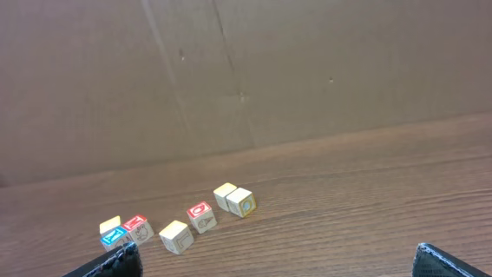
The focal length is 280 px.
How far to the left or right of where the gripper is pointing is the pale block at 176,235? Report lengths in cm. Digits only. Positive means left. 13.4
How much lateral travel brings the tool tip in line with the red-edged block at 137,226? Report lengths in cm. Digits only. Positive means left. 20.7
How far is it, along the gripper's heading, from the fingertips to the pale block at 176,235? Report lengths in cm. Digits only. 22.6
How far is it, along the gripper's heading, from the fingertips to the red-edged block at 137,226? Report lengths in cm. Digits only. 26.2
